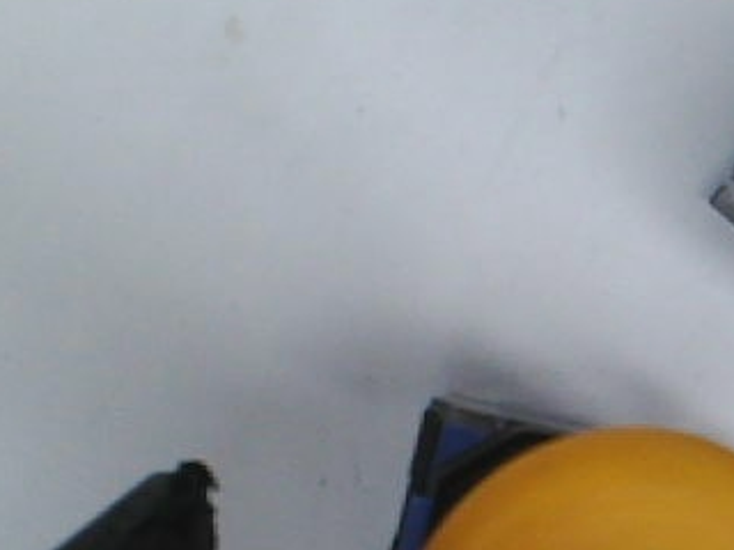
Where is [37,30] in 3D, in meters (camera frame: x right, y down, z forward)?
(-0.045, -0.034, 0.164)

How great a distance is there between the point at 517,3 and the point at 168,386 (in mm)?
74

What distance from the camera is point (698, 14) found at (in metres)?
0.16

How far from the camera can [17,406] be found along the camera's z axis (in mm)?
162

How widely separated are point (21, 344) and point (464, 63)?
0.240 feet

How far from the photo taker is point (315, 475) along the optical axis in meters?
0.16

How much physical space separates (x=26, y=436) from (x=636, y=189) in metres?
0.09

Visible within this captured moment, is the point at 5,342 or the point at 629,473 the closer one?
the point at 629,473

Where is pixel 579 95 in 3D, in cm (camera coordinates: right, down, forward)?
(3.1, -2.6, 16.2)

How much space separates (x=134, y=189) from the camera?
0.534ft

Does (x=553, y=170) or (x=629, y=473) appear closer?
(x=629, y=473)

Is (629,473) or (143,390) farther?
(143,390)

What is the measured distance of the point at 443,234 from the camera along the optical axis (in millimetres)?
161

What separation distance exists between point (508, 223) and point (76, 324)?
62mm

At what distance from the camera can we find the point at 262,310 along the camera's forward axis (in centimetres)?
16.1

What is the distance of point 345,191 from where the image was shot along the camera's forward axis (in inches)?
6.38

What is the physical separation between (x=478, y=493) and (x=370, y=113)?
3.21 inches

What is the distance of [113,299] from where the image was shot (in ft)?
0.53

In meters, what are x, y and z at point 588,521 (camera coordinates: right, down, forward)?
(0.017, 0.019, 0.087)

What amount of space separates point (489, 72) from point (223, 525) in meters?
0.07

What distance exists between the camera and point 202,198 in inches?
6.40
